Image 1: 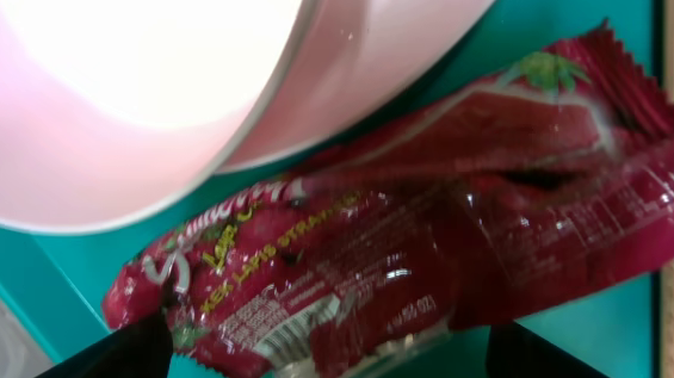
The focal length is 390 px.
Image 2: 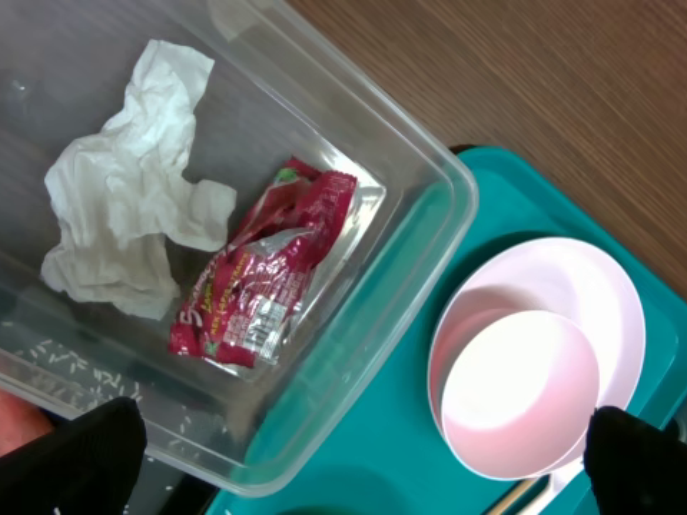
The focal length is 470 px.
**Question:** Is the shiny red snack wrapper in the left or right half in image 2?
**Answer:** left

